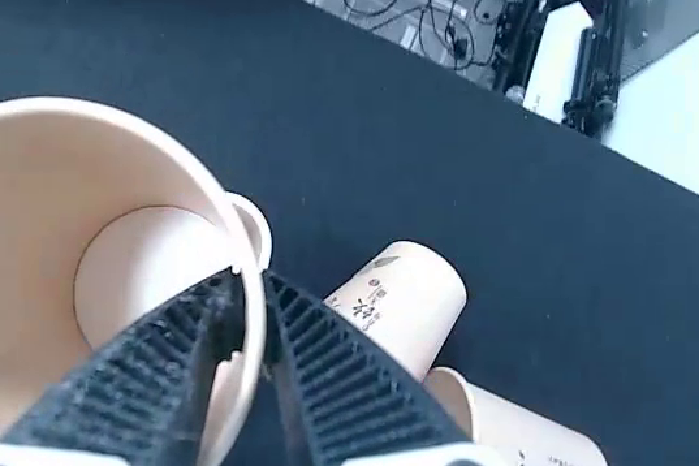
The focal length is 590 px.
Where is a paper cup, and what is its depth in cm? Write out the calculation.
Pixel: (402, 300)
Edges: (366, 265), (448, 334)
Apparent span = sqrt((448 - 366)^2 + (334 - 265)^2) = 107 px
True span: about 5.2 cm
Distance = focal length * true span / apparent span = 590 * 5.2 / 107 = 28.7 cm
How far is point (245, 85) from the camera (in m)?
0.390
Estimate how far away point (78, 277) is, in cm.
19.1
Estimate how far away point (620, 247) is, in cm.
40.4
